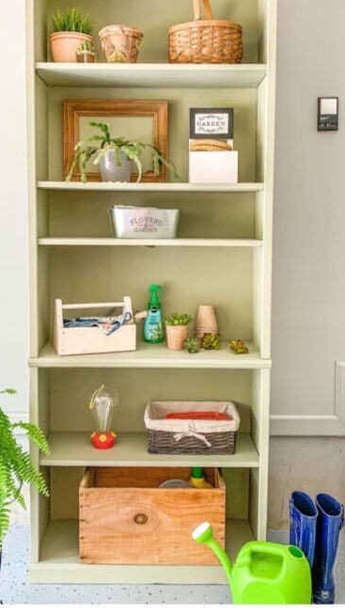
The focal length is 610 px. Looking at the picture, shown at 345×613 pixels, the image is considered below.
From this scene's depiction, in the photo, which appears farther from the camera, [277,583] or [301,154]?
[301,154]

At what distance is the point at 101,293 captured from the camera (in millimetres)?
2081

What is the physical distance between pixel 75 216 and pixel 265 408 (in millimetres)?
878

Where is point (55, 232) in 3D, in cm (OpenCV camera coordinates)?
(-40, -25, 205)

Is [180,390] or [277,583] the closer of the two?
[277,583]

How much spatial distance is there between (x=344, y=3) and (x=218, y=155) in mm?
707

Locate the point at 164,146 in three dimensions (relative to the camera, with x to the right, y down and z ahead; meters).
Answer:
(-0.03, -0.53, 1.97)

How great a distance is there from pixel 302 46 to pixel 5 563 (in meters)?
1.95

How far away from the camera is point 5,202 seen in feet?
6.71

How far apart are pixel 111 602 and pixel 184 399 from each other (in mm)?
661

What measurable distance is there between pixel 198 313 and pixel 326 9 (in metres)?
1.09

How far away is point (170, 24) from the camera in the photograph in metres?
1.95

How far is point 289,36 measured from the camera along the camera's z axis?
1976mm

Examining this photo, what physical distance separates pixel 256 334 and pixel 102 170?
0.73 meters

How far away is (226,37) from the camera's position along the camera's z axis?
69.4 inches

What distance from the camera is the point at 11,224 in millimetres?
2061

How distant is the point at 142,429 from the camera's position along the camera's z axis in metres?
2.15

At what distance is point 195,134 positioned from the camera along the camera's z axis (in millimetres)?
1844

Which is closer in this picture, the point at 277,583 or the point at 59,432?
the point at 277,583

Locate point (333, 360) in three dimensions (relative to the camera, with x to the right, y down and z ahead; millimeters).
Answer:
(557, 186, 2144)

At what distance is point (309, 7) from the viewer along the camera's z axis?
1961 mm
